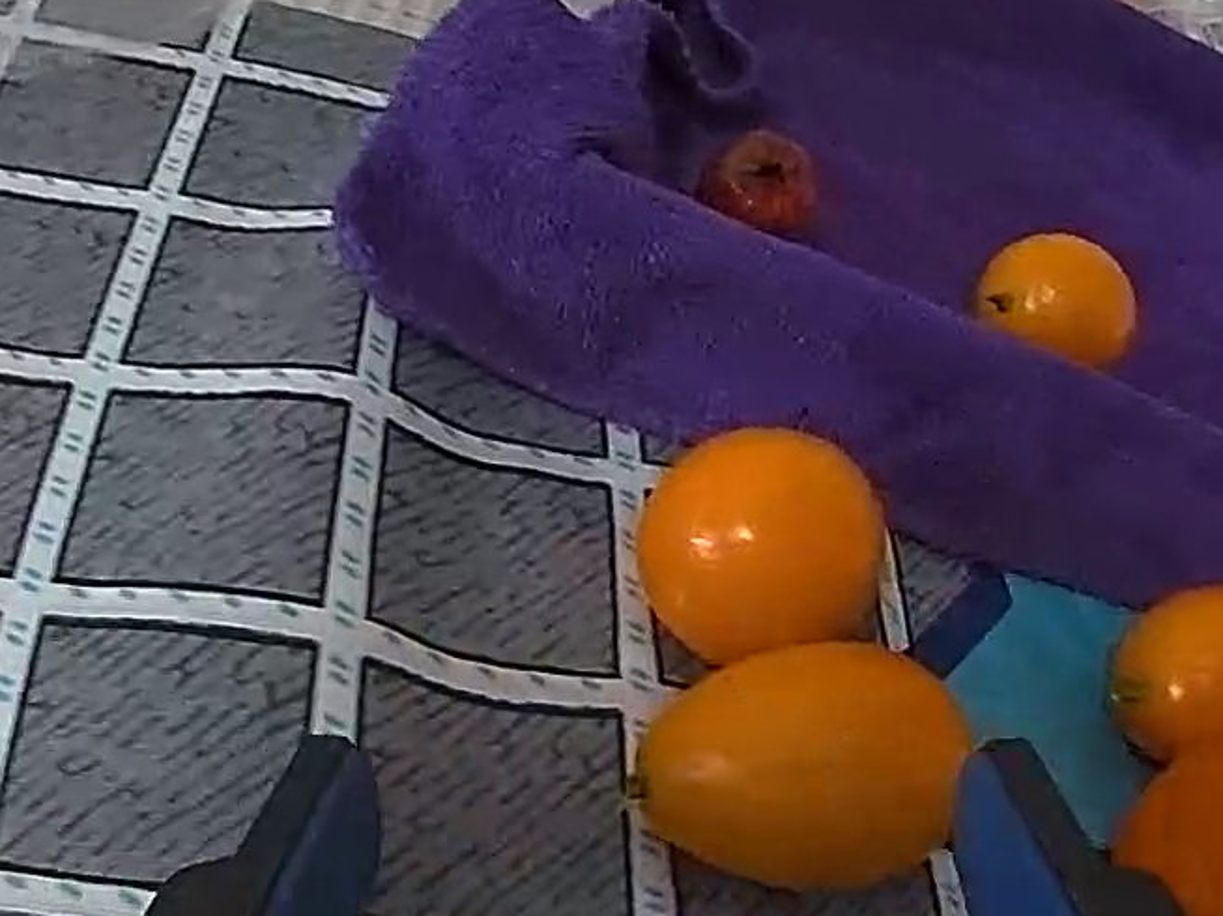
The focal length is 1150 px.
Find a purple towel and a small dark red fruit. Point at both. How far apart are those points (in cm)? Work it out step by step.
Purple towel: pixel (971, 98), depth: about 30.4 cm
Small dark red fruit: pixel (763, 182), depth: about 20.5 cm
Offset in the image plane: about 8.5 cm
Depth offset = 30.4 - 20.5 = 9.9 cm
Total distance = sqrt(offset in the image plane^2 + depth offset^2) = sqrt(8.5^2 + 9.9^2) = 13.0 cm
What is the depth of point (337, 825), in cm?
9.9
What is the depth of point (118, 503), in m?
0.142
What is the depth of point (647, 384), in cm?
17.9
